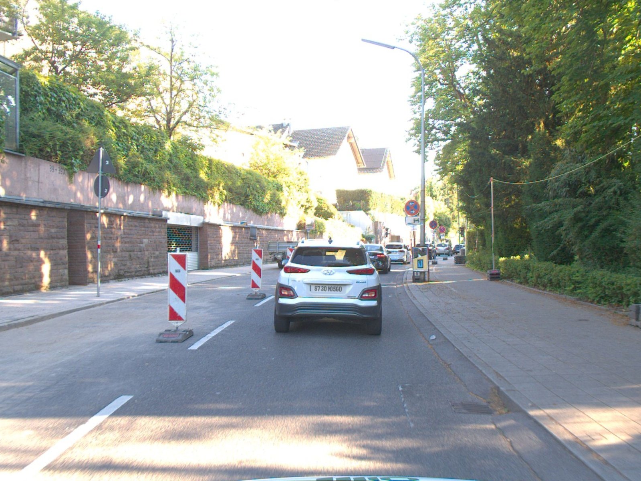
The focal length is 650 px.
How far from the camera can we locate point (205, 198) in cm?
3457

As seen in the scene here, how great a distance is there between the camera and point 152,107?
32.6 metres

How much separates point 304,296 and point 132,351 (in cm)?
266

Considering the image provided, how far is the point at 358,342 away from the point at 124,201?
1708cm

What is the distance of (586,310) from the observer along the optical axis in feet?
41.9

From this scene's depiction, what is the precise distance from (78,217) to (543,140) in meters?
16.2

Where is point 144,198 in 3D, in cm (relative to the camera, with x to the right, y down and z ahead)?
(-727, -165, 2691)

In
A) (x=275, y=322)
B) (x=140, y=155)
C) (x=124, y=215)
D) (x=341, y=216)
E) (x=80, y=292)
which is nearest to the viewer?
(x=275, y=322)

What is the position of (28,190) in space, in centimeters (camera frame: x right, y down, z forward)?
(-821, -133, 1834)

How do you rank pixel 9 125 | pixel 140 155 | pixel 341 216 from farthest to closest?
pixel 341 216 → pixel 140 155 → pixel 9 125

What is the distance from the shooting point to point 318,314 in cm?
1011

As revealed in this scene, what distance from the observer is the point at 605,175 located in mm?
17251

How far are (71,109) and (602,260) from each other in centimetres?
1680

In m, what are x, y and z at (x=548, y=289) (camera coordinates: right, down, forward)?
(6.19, 1.27, 17.45)

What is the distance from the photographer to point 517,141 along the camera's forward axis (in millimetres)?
24201

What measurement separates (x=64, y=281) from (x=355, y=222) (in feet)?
194

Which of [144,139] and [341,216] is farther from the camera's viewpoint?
[341,216]

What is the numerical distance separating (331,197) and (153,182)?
52.5m

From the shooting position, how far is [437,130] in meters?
43.0

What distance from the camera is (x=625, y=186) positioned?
17.0 meters

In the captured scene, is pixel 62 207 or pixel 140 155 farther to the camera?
pixel 140 155

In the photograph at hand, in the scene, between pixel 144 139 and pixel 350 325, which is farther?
pixel 144 139

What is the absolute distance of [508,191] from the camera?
24948 millimetres
